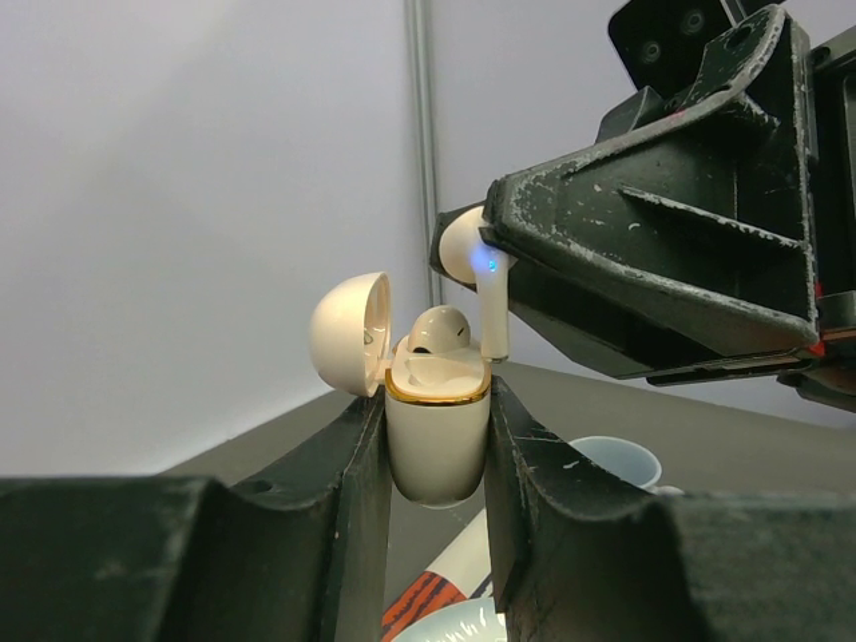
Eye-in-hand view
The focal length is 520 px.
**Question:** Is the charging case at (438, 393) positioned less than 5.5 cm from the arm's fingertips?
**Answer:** yes

